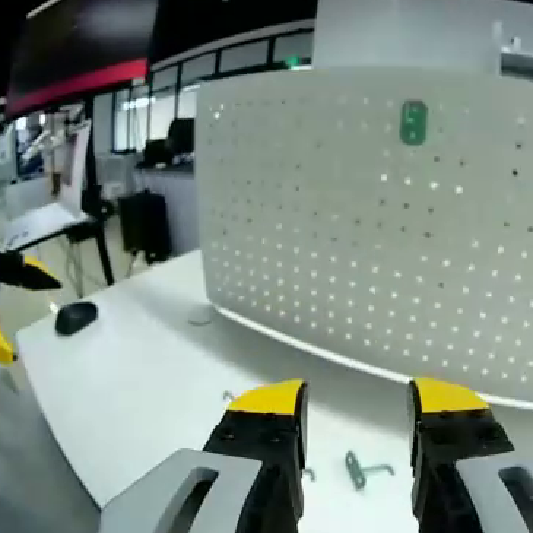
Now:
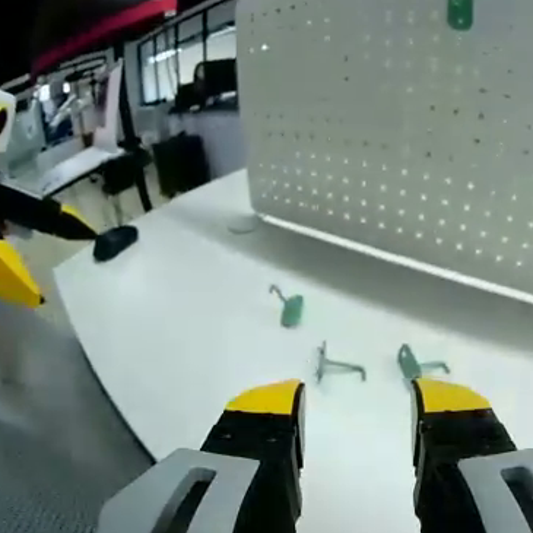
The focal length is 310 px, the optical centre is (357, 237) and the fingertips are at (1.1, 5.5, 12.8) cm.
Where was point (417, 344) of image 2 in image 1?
[361, 449]
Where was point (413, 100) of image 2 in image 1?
[364, 211]
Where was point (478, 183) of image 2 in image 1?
[427, 283]
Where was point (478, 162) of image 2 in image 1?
[427, 262]
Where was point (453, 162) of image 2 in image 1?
[403, 267]
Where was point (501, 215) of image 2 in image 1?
[451, 307]
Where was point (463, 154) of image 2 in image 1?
[413, 257]
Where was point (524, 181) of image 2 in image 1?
[475, 274]
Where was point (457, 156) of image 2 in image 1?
[407, 261]
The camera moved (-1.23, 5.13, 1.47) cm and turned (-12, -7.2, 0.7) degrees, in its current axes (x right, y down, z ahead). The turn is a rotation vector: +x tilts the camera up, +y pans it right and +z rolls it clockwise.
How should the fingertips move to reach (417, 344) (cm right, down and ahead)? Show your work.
Match in image 1: (361, 449)
Lens distortion: too large to triangulate
Depth: about 29.2 cm
Right of the camera: about 6.0 cm
Down from the camera: about 10.6 cm
Offset = (right, down, depth) - fingertips = (6.0, 10.6, 29.2) - (1.1, 5.5, 12.8) = (4.9, 5.1, 16.4) cm
Between the fingers? no
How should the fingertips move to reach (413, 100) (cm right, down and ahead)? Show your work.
Match in image 1: (364, 211)
Lens distortion: too large to triangulate
Depth: about 30.1 cm
Right of the camera: about 5.9 cm
Down from the camera: about -14.5 cm
Offset = (right, down, depth) - fingertips = (5.9, -14.5, 30.1) - (1.1, 5.5, 12.8) = (4.8, -20.0, 17.3) cm
Between the fingers? no
